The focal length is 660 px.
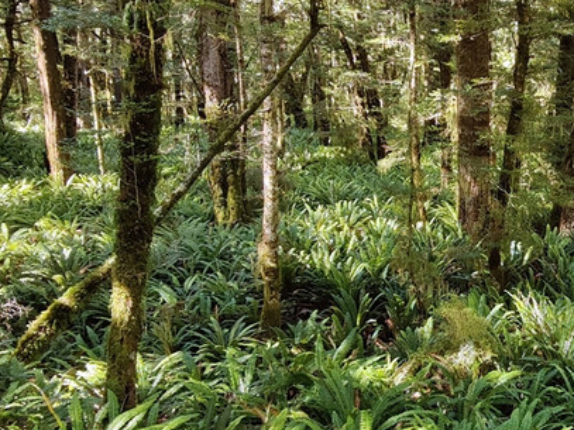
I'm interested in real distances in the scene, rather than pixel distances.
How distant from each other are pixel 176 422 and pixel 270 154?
6.57 feet

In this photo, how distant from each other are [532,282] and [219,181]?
4.65 m

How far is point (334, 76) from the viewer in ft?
23.3

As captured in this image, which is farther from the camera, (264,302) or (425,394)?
(264,302)

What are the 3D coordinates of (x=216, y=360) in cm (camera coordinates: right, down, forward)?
(-47, 114, 560)

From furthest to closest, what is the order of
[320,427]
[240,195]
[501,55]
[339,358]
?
[501,55]
[240,195]
[339,358]
[320,427]

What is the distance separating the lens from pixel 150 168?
3.82 m

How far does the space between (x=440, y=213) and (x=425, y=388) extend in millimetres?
4051

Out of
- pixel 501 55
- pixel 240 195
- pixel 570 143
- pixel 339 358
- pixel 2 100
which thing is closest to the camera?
pixel 339 358

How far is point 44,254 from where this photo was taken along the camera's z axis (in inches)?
317

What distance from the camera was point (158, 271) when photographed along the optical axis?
7.58 meters

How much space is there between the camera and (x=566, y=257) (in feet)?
21.9

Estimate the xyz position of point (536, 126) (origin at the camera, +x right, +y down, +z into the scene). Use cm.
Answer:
(223, -83, 566)

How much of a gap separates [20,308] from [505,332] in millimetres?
3915

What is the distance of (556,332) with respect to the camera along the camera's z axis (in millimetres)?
4880

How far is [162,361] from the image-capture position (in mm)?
5155

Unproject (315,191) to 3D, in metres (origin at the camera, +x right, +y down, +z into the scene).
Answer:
(0.56, -0.38, 11.01)

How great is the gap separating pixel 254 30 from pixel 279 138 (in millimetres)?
813

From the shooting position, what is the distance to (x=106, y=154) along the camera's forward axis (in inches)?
541

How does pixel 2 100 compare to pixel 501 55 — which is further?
pixel 2 100

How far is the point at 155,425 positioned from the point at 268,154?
198cm

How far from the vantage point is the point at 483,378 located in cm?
428

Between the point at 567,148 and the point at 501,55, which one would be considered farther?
the point at 501,55
